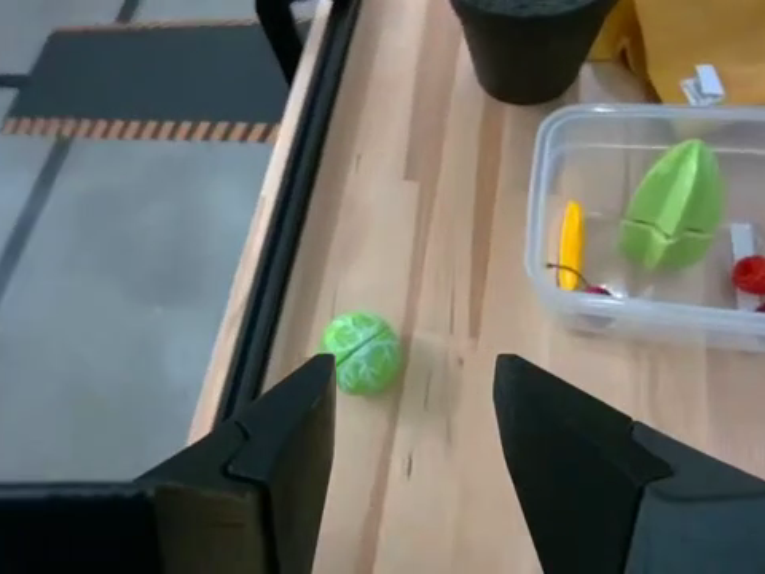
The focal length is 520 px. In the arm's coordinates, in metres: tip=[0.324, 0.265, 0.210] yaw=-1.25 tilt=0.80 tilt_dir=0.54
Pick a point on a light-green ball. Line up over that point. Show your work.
Light-green ball: at (364, 353)
Going straight down, the gripper lands at: (477, 472)
Gap right in the picture ≈ -0.060 m
Gap up in the picture ≈ 0.065 m
Picture right, in the arm's axes = (cos(yaw), sin(yaw)) = (cos(-1.25), sin(-1.25)) = (0.315, -0.949)
Picture up, in the arm's axes = (-sin(yaw), cos(yaw)) = (0.949, 0.315)
Move = gap right × picture right + gap up × picture up = -0.060 × (0.315, -0.949) + 0.065 × (0.949, 0.315) = (0.043, 0.077) m
Goal = tip + move = (0.324, 0.265) + (0.043, 0.077) = (0.367, 0.342) m
Distance to move = √(0.043² + 0.077²) = 0.088 m
Lined up before moving (within 0.02 m)? 0.088 ≥ 0.02, so no
